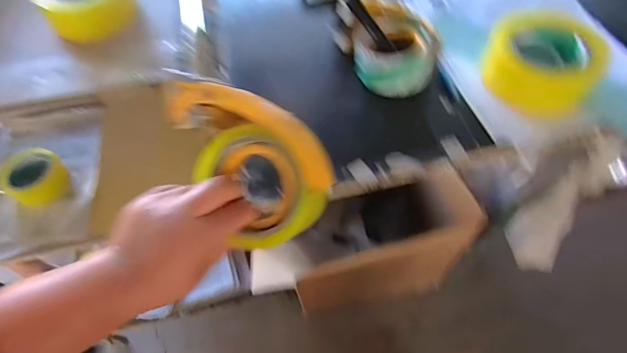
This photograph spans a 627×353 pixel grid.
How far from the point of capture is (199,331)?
3.608ft

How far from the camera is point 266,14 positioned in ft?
1.95

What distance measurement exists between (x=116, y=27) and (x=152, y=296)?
421 mm

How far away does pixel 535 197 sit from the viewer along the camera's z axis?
0.74 m

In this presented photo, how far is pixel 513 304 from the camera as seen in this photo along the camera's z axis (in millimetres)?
1110

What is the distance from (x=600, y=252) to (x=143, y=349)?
1.34 meters

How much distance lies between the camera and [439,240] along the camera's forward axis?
0.86 meters

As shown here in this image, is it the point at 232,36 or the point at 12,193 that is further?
the point at 12,193

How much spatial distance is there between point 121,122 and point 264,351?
2.426 ft

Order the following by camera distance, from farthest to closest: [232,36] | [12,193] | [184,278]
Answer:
1. [12,193]
2. [232,36]
3. [184,278]

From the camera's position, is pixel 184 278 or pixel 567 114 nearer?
pixel 184 278

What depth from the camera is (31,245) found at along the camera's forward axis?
0.64 metres

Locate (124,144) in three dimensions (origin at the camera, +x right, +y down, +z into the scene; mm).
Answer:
(-379, -62, 737)

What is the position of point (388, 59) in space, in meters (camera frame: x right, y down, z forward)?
(0.090, -0.141, 0.472)

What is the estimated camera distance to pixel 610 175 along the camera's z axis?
90.8 cm

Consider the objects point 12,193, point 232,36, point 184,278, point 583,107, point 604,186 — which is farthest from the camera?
point 604,186

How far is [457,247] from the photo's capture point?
91.0 cm

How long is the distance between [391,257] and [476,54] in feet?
1.76

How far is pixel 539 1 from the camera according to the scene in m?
0.56

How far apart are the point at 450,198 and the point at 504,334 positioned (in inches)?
21.81

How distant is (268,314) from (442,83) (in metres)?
0.85

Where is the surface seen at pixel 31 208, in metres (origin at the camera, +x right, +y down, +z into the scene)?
(-0.518, 0.059, 0.662)
